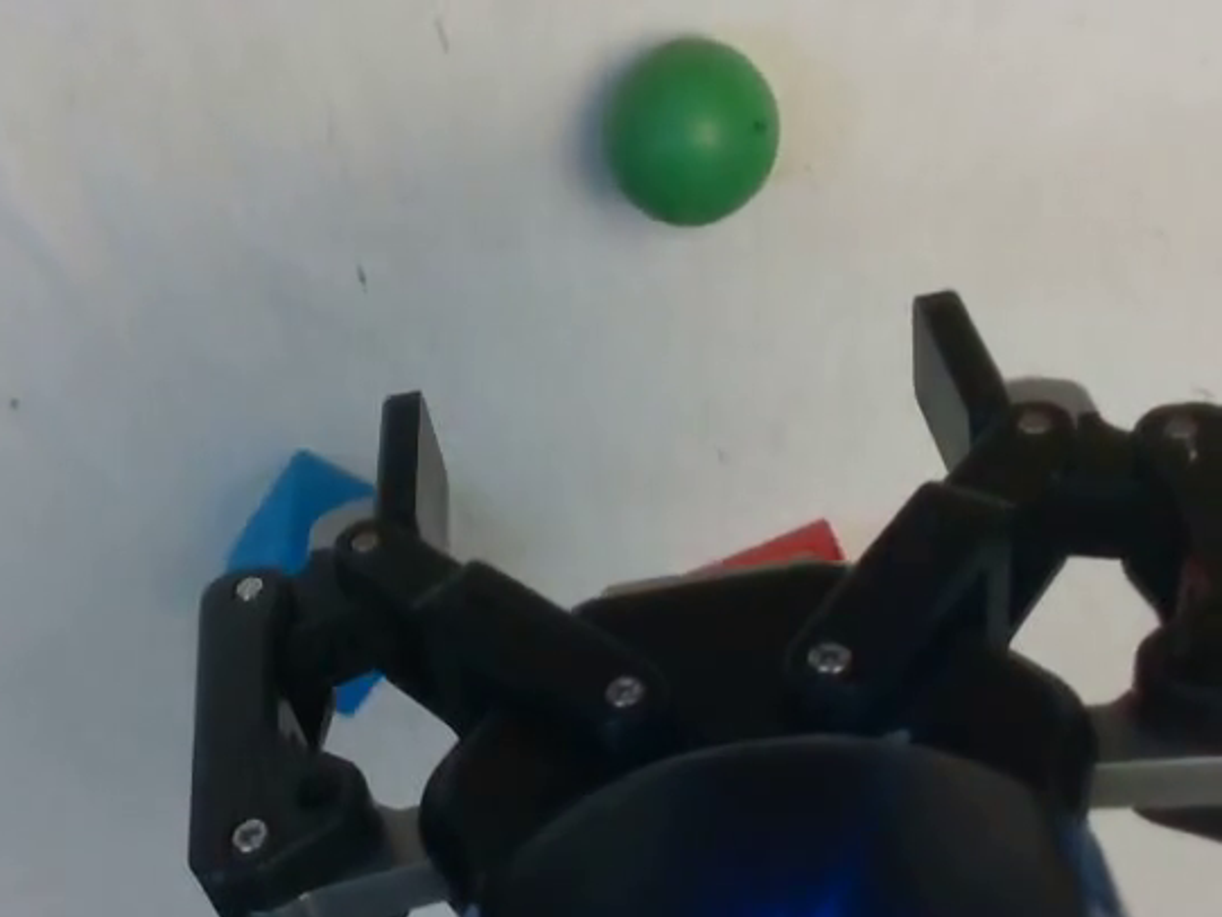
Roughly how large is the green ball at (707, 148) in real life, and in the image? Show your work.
True span ≈ 4.2 cm
Edges: (629, 70), (754, 195)
Span in pixels = √((754 − 629)² + (195 − 70)²) = 177 px
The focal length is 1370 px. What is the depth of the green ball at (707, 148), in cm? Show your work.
Depth = focal length × true span ÷ span in pixels = 1370 × 4.2 ÷ 177 = 32.5 cm
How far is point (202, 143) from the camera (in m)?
0.36
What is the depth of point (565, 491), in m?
0.44
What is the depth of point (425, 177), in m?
0.37
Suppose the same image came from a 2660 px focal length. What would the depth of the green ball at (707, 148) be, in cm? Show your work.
Depth = focal length × true span ÷ span in pixels = 2660 × 4.2 ÷ 177 = 63.1 cm
